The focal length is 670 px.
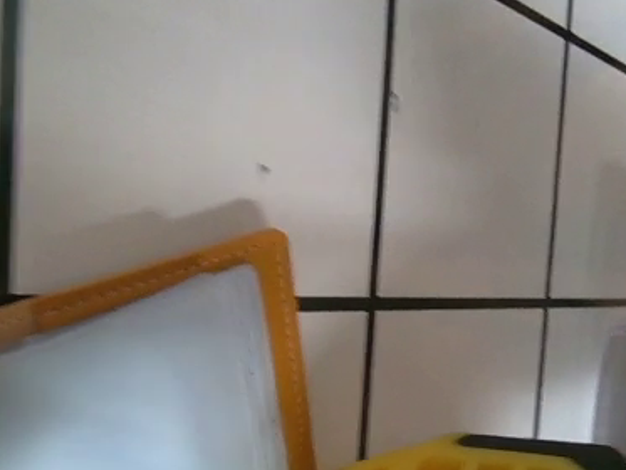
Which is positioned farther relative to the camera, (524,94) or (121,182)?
(524,94)

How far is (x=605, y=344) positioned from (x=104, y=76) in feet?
0.80

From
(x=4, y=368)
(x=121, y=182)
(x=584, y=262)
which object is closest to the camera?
(x=4, y=368)

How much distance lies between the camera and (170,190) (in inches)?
5.51

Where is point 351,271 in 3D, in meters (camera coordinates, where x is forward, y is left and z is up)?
(0.178, -0.010, -0.010)

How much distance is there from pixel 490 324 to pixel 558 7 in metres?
0.12

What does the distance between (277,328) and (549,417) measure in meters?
0.15

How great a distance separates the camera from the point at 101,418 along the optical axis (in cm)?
12.1

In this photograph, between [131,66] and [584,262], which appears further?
[584,262]

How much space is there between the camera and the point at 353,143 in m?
0.18

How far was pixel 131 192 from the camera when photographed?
134 mm

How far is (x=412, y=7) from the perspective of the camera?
0.634 ft

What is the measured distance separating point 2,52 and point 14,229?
0.100 ft

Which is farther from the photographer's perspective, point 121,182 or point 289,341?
point 289,341

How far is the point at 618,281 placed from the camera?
0.970 feet

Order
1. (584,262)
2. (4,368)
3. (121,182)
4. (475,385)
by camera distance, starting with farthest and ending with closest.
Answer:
(584,262) > (475,385) > (121,182) > (4,368)

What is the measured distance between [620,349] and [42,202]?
0.26 metres

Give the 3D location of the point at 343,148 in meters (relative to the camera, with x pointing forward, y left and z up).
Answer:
(0.175, -0.008, 0.022)

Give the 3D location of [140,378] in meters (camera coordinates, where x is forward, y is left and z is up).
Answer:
(0.127, 0.034, -0.028)

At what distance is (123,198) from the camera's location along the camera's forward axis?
133 millimetres

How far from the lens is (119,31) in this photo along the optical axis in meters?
0.13

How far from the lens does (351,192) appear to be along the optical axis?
0.584ft

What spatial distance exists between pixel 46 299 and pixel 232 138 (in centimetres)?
5.5
